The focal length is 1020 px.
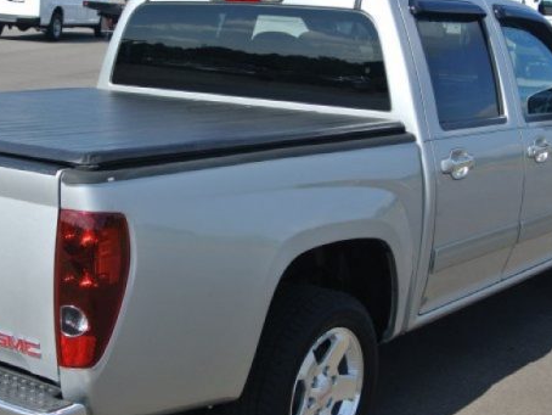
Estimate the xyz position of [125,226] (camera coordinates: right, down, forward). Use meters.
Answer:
(-0.46, 0.06, 3.10)

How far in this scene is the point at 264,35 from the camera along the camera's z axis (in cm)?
527

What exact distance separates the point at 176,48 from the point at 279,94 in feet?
2.50

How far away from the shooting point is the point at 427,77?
4.82 m

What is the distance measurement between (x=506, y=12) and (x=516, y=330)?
200cm

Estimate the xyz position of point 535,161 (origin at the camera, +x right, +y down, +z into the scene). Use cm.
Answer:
(136, -24, 552)

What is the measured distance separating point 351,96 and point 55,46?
70.8 ft

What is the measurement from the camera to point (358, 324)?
4210 mm

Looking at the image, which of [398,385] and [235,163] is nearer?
[235,163]

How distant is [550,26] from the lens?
6.00 metres

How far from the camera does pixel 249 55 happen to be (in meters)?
5.33

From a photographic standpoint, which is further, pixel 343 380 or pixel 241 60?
pixel 241 60

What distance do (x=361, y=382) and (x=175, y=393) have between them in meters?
1.17

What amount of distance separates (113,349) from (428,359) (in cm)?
306

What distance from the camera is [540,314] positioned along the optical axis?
22.5 feet

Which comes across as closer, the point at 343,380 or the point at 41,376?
the point at 41,376

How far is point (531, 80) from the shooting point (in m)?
5.79

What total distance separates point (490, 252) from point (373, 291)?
3.08 ft

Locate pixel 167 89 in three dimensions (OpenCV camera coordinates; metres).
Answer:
(-0.60, -0.65, 5.61)

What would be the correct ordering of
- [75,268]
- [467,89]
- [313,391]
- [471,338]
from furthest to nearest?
[471,338]
[467,89]
[313,391]
[75,268]

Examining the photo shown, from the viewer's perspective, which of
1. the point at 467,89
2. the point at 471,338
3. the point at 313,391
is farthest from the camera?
the point at 471,338

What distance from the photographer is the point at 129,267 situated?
312 cm

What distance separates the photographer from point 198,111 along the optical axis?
4867 millimetres
